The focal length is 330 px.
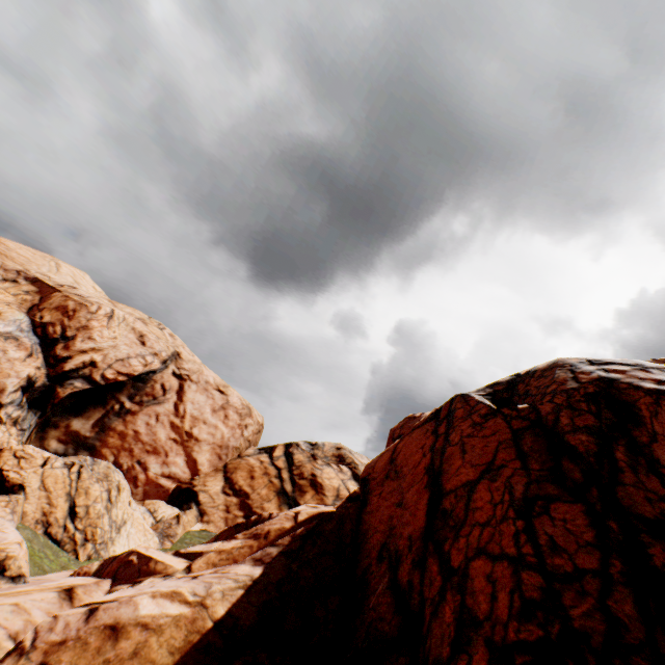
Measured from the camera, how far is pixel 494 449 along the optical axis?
1041 cm

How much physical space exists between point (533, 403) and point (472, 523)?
14.7 ft

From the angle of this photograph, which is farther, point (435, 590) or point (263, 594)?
point (263, 594)

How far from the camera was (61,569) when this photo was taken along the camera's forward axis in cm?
1764

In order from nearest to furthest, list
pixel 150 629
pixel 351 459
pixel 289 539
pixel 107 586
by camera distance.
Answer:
pixel 150 629, pixel 289 539, pixel 107 586, pixel 351 459

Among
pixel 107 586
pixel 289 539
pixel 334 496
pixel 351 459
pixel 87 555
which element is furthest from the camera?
pixel 351 459

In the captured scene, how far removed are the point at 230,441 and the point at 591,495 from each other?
38240 millimetres

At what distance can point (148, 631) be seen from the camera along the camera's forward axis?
8539 millimetres

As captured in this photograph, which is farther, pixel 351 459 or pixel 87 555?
pixel 351 459

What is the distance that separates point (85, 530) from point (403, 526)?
2040cm

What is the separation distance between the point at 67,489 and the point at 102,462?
3.66 m

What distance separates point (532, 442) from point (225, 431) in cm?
3677

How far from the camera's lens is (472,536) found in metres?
8.70

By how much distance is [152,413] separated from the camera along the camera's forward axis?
35.6m

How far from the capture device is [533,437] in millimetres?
10109

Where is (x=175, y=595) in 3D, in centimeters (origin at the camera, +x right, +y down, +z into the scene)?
(-451, 754, 952)

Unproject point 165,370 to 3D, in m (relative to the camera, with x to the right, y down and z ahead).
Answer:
(-18.82, 4.28, 37.53)

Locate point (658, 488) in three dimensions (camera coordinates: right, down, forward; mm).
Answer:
(7761, 3726, 7922)

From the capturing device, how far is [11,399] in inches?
1062

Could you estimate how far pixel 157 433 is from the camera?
115 ft

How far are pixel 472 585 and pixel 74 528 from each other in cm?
2320

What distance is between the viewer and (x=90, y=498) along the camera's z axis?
2167 cm

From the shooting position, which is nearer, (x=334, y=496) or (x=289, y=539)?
(x=289, y=539)
